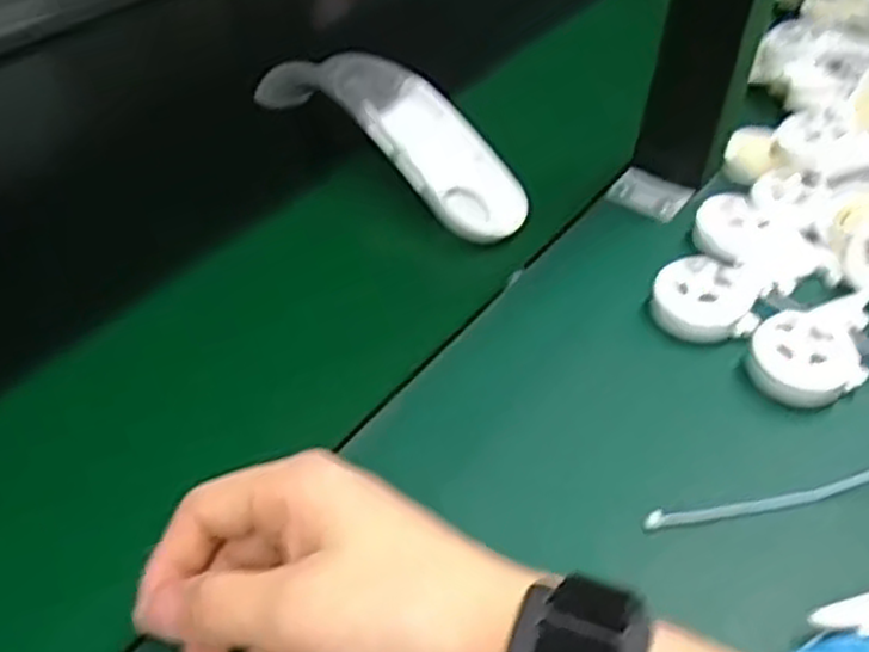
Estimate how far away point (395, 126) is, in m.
0.510
